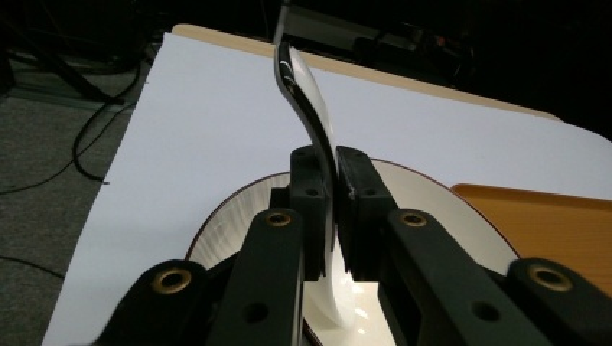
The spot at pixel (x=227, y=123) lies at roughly 26.6 cm from the camera.
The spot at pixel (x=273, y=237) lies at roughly 6.9 cm from the camera.
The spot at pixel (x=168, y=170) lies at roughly 21.1 cm from the camera.
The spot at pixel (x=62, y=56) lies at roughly 123.9 cm from the camera.
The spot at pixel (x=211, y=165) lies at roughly 22.6 cm from the camera.
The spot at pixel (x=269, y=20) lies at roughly 169.9 cm from the camera.
